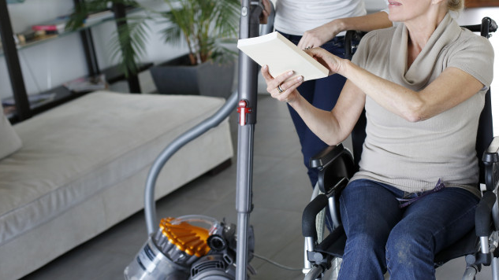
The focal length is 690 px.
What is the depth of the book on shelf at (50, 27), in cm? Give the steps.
Endpoints: (31, 28), (65, 26)
Real span ~ 20.5 cm
Apparent span = sqrt((65 - 31)**2 + (28 - 26)**2) = 34 px
Distance from the camera = focal length * real span / apparent span = 690 * 20.5 / 34 = 416.0 cm
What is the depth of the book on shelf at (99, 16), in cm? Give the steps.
Endpoints: (84, 22), (113, 12)
Real span ~ 19.4 cm
Apparent span = sqrt((113 - 84)**2 + (22 - 12)**2) = 31 px
Distance from the camera = focal length * real span / apparent span = 690 * 19.4 / 31 = 431.8 cm
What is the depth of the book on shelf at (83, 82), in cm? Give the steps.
Endpoints: (64, 85), (105, 78)
Real span ~ 27.2 cm
Apparent span = sqrt((105 - 64)**2 + (85 - 78)**2) = 42 px
Distance from the camera = focal length * real span / apparent span = 690 * 27.2 / 42 = 446.9 cm
